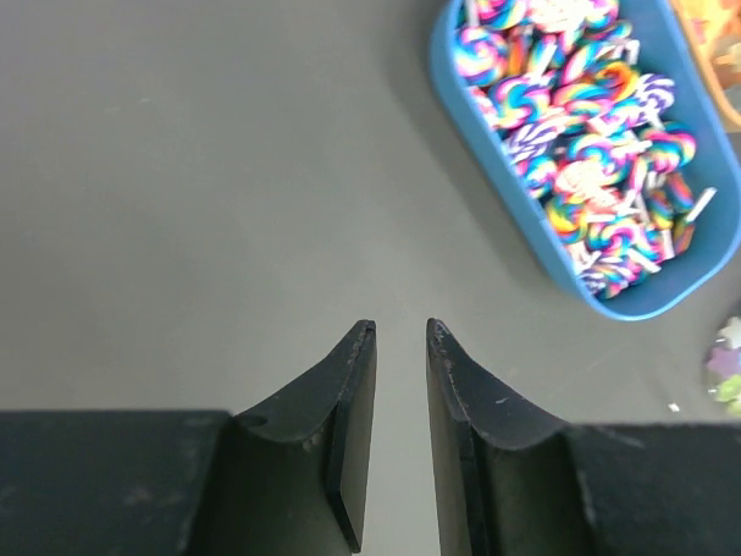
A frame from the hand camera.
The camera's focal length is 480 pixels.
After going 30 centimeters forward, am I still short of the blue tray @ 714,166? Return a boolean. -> false
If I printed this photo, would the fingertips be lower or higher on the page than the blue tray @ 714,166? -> lower
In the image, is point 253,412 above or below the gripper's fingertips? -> below
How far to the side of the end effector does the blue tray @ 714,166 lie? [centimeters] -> 16.1 centimeters to the right
